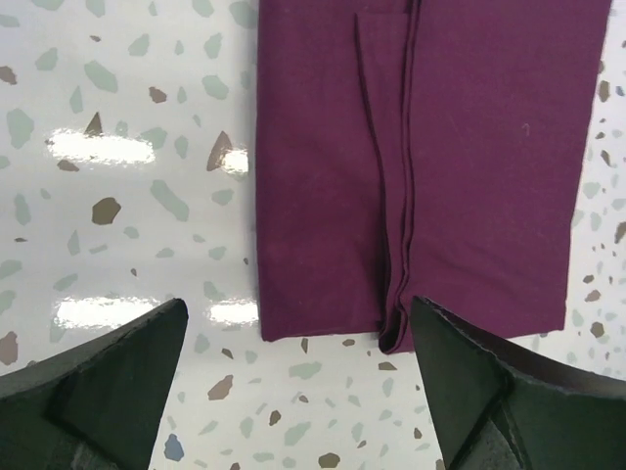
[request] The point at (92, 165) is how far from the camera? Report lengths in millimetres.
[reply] Roughly 230 mm.
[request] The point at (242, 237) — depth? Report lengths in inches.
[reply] Looks like 10.3 in.
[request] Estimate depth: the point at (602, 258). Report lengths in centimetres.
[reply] The depth is 37.1 cm.
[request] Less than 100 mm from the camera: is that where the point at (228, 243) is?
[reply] no
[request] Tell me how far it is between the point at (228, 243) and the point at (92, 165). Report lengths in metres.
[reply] My estimate is 0.095 m.
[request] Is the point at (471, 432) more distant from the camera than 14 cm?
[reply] no
